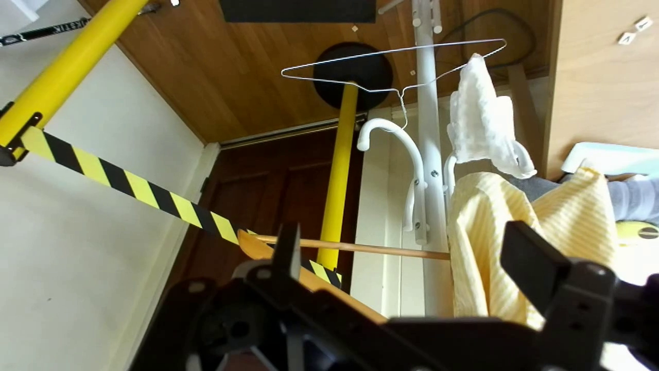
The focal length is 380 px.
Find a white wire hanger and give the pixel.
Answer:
(401, 93)

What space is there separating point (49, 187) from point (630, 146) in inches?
66.67

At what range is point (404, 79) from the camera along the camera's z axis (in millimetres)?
1634

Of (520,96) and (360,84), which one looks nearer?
(520,96)

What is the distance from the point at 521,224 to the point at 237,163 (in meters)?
1.926

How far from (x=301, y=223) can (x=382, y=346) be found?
59.99 inches

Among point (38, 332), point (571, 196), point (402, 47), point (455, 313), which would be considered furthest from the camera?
point (402, 47)

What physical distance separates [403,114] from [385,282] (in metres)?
0.805

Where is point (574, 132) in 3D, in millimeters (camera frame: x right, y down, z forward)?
(527, -123, 824)

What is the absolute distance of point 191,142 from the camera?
2024 mm

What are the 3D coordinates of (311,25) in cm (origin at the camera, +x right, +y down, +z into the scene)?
(-8.3, -63.6, 147.7)

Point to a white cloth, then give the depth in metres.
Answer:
(478, 119), 0.600 metres

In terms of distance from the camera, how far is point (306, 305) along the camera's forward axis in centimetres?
9.2

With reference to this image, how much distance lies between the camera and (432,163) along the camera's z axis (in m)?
0.625

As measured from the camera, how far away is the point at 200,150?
2.080 metres

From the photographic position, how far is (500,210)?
1.495 feet

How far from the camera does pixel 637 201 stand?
852 millimetres

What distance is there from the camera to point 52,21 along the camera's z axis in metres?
1.412

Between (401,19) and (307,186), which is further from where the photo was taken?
(307,186)
